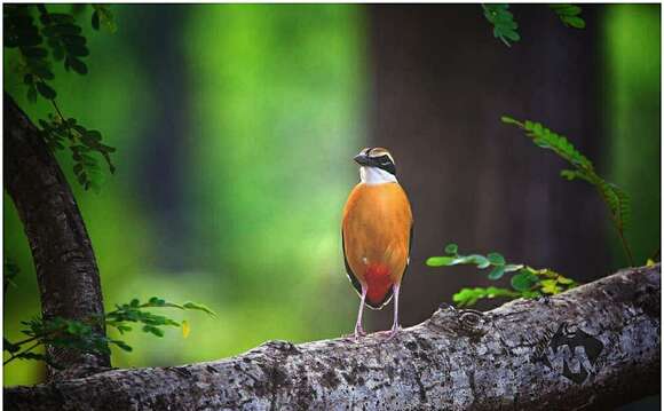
<question>What's the range from the camera to the leafy twig @ 582,173?
a) 107.0 centimeters
b) 55.6 centimeters
c) 28.9 centimeters</question>
<answer>a</answer>
<question>Along whichever side is longest, how long is the leafy twig @ 582,173?
a) 34.6 centimeters
b) 17.0 centimeters</question>
<answer>b</answer>
